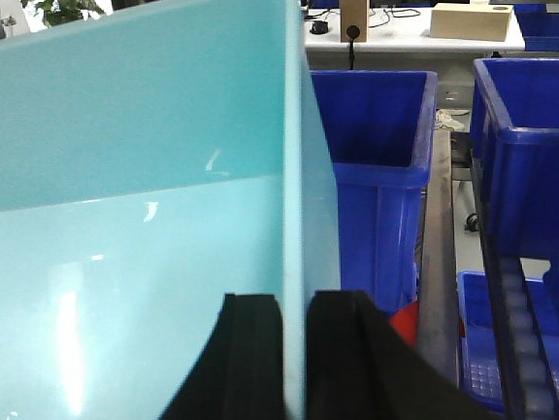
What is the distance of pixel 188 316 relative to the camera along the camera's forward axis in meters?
0.198

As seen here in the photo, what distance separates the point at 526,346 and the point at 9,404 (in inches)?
18.56

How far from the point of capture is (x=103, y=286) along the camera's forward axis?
0.214 metres

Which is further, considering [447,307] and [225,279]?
[447,307]

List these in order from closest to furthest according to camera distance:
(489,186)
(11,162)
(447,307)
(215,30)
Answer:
(215,30)
(11,162)
(447,307)
(489,186)

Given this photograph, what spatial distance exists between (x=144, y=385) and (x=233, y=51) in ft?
0.434

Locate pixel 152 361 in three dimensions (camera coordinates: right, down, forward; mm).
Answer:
(-49, 59, 192)

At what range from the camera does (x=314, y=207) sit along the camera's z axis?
0.157 meters

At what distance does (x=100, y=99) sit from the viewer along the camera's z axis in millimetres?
217

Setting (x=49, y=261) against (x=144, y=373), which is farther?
(x=49, y=261)

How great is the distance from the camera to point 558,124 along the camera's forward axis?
0.845 m

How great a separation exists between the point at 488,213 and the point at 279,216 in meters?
0.501

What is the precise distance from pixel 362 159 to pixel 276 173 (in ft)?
2.261

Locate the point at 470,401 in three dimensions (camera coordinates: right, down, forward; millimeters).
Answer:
(29, 29, 75)

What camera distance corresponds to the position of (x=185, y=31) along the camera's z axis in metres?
0.191

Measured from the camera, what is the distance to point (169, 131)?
0.211 metres

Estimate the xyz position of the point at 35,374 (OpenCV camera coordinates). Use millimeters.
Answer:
(-100, 67, 203)

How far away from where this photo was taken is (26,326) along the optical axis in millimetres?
218

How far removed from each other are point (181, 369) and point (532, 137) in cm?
48.2

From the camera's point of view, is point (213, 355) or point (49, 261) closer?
point (213, 355)

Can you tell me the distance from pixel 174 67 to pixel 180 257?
0.264 feet

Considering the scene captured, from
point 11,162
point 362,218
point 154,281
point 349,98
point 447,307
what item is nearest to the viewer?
point 154,281

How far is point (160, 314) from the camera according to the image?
201 mm
